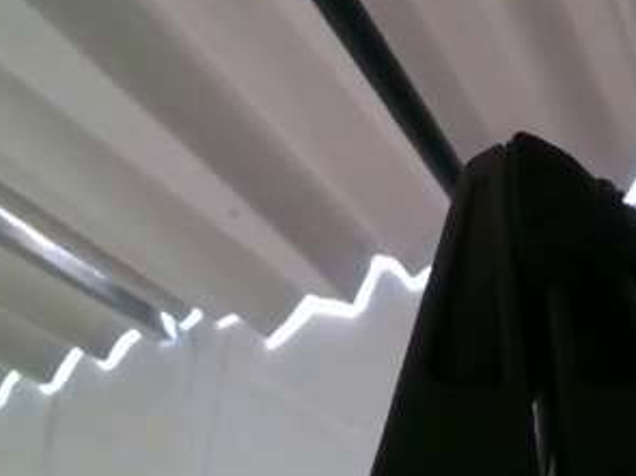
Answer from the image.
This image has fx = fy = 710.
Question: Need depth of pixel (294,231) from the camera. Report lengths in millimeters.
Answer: around 1358 millimeters

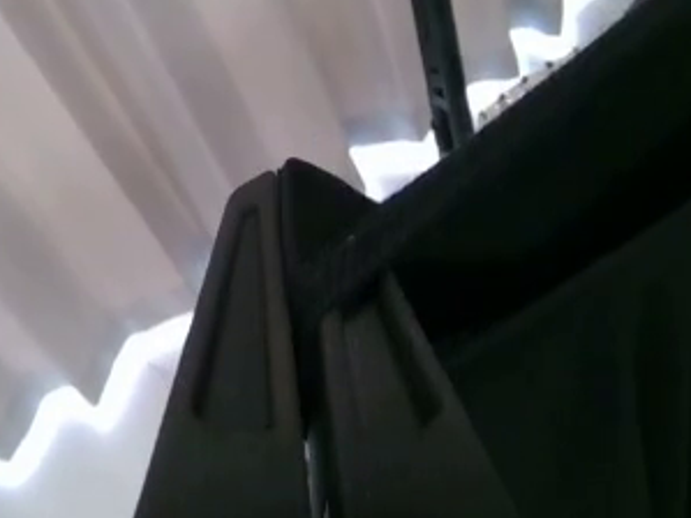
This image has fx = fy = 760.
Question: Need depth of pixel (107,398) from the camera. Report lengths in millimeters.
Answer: around 1322 millimeters

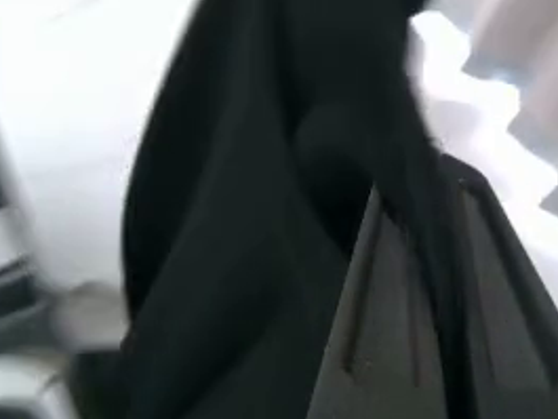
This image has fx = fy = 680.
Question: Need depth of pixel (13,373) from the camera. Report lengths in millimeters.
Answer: around 526 millimeters

